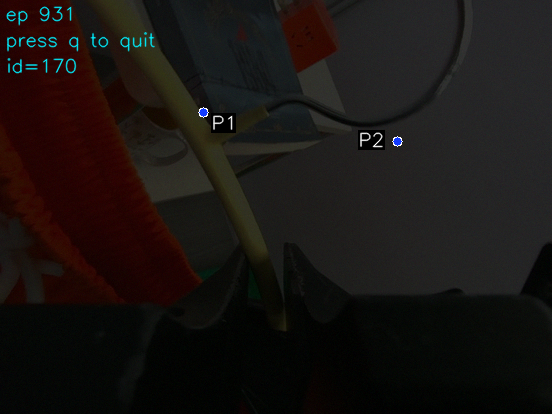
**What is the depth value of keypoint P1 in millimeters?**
Its depth is about 185 millimeters.

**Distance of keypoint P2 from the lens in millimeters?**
Roughly 693 millimeters from the viewpoint.

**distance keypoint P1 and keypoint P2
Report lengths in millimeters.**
Looks like 589 millimeters.

